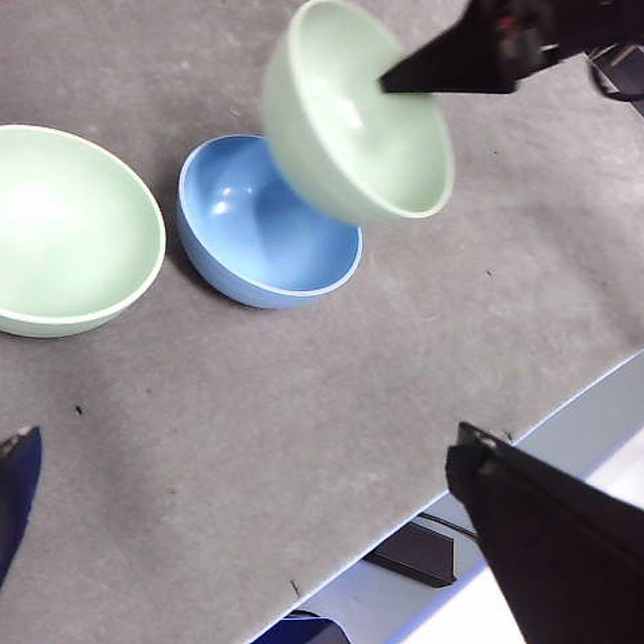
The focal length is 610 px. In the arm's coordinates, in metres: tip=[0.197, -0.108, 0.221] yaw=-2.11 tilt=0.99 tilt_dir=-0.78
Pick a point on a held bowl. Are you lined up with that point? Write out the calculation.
Held bowl: pixel (353, 116)
Spot straight below the gripper: (97, 607)
Error right in the picture ~ 0.121 m
Error up in the picture ~ 0.306 m
Picture right, in the arm's axes = (cos(yaw), sin(yaw)) = (cos(-2.11), sin(-2.11)) = (-0.513, -0.858)
Picture up, in the arm's axes = (-sin(yaw), cos(yaw)) = (0.858, -0.513)
Move = error right * picture right + error up * picture up = 0.121 * (-0.513, -0.858) + 0.306 * (0.858, -0.513) = (0.200, -0.261) m
Target = tip + move = (0.197, -0.108) + (0.200, -0.261) = (0.397, -0.369) m
Length of the move = sqrt(0.200**2 + (-0.261)**2) = 0.329 m
Lined up (within 0.02 m)? 0.329 >= 0.02, so no
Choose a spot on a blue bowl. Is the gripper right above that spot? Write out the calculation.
Blue bowl: pixel (260, 227)
Spot straight below the gripper: (97, 607)
Error right in the picture ~ 0.087 m
Error up in the picture ~ 0.272 m
Picture right, in the arm's axes = (cos(yaw), sin(yaw)) = (cos(-2.11), sin(-2.11)) = (-0.513, -0.858)
Picture up, in the arm's axes = (-sin(yaw), cos(yaw)) = (0.858, -0.513)
Move = error right * picture right + error up * picture up = 0.087 * (-0.513, -0.858) + 0.272 * (0.858, -0.513) = (0.189, -0.214) m
Target = tip + move = (0.197, -0.108) + (0.189, -0.214) = (0.386, -0.322) m
Length of the move = sqrt(0.189**2 + (-0.214)**2) = 0.286 m
Lined up (within 0.02 m)? 0.286 >= 0.02, so no
